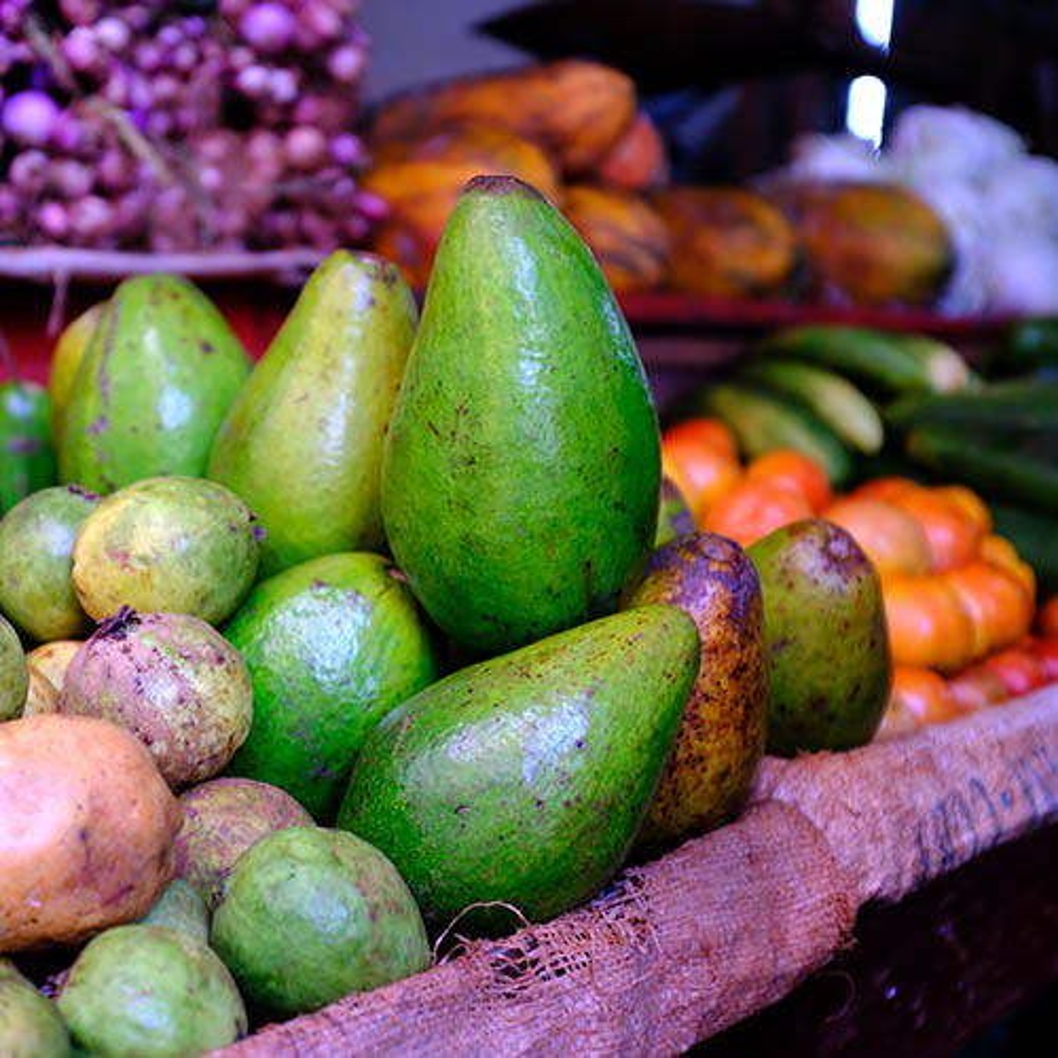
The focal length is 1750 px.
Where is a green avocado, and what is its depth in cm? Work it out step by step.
Location: (519, 430)
Edges: (515, 180), (523, 642)
Apparent span = √((523 - 515)² + (642 - 180)²) = 462 px
Actual span ≈ 16.2 cm
Distance = focal length · actual span / apparent span = 1750 · 16.2 / 462 = 61.4 cm
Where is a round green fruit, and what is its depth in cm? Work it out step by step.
Location: (316, 921)
Edges: (214, 923), (422, 919)
Apparent span = √((422 - 214)² + (923 - 919)²) = 208 px
Actual span ≈ 6.6 cm
Distance = focal length · actual span / apparent span = 1750 · 6.6 / 208 = 55.5 cm
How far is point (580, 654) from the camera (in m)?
0.599
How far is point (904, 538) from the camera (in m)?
0.841
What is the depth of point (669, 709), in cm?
59.7
